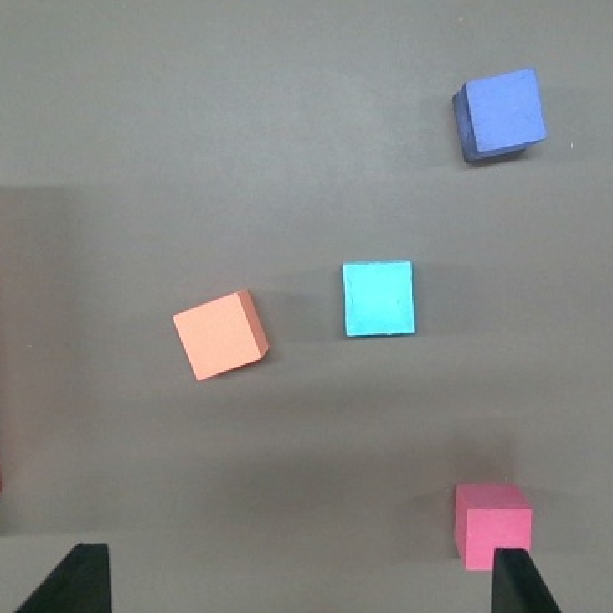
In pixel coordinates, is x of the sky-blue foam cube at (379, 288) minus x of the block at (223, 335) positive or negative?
positive
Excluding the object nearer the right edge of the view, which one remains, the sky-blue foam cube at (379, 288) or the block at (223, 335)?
the block
